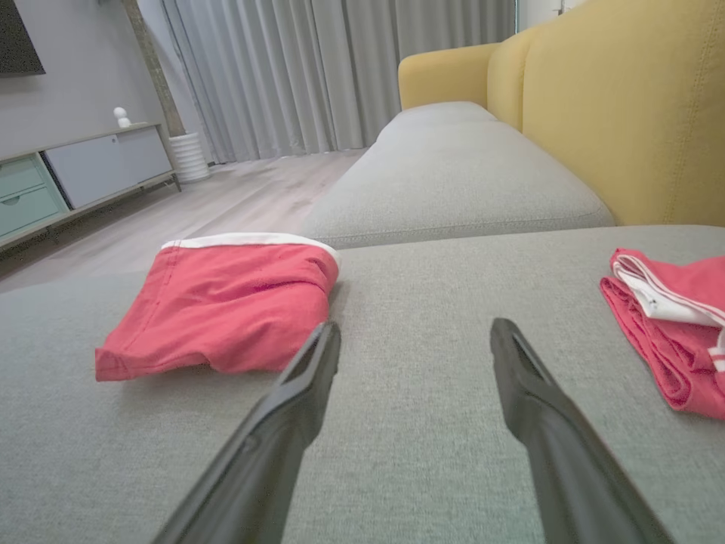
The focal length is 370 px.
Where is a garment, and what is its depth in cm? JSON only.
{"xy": [229, 307], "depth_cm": 27.2}
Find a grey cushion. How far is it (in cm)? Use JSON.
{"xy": [451, 178], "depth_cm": 70.1}
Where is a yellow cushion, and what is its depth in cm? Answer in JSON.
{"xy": [709, 103], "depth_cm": 44.7}
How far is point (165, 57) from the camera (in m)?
3.014
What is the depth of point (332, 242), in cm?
62.2
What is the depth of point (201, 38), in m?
3.144
